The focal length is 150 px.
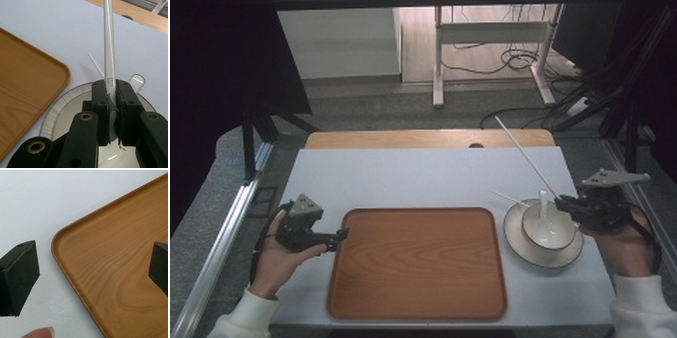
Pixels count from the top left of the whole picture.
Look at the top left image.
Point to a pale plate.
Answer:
(57, 115)

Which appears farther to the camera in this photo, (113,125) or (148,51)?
(148,51)

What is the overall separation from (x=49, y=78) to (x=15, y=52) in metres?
0.106

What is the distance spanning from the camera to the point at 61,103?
246 mm

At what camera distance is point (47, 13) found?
1.350 feet

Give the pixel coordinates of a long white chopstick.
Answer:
(108,49)

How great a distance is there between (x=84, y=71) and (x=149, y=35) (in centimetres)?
19.2

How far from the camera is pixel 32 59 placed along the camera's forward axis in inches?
12.79

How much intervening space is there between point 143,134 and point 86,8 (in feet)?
1.397

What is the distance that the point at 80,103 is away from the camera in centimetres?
20.1

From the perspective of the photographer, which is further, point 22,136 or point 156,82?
point 156,82

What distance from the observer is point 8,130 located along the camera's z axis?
24.9cm

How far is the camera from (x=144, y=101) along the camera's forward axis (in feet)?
0.785

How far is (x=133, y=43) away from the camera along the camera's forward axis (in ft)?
1.144

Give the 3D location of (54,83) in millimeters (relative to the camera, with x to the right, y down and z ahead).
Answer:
(-54, -2, 293)

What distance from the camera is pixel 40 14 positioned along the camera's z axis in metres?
0.410

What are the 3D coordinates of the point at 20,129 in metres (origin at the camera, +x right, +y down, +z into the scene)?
(-0.099, 0.072, 0.248)

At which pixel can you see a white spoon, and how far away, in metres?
(137,80), 0.190 metres

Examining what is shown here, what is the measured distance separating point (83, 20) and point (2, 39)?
0.195 meters

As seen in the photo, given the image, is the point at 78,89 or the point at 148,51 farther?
the point at 148,51
